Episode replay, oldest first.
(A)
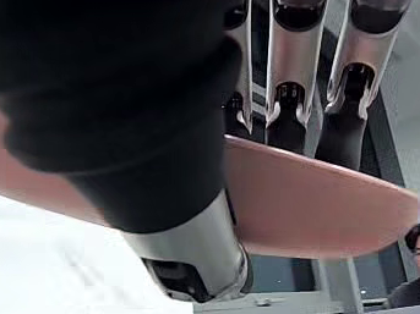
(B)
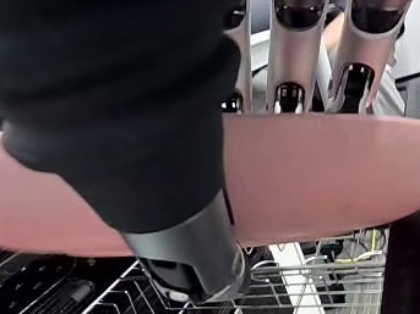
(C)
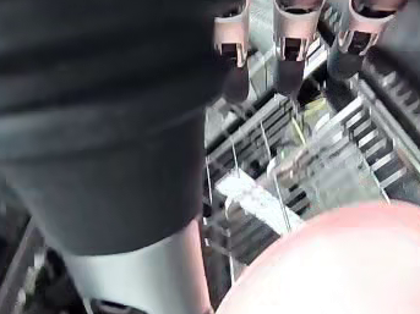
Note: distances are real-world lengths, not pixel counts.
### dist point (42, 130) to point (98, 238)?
2.1cm

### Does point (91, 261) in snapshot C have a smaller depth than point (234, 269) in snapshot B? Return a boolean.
true

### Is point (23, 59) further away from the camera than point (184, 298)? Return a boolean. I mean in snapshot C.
false

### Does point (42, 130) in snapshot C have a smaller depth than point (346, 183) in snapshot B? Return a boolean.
true

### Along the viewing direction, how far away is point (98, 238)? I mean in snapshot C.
6.2cm

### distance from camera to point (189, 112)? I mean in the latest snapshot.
5.7cm

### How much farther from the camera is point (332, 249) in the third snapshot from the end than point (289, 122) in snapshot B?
6.4cm

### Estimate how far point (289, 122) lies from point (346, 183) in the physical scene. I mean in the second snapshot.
2.5cm

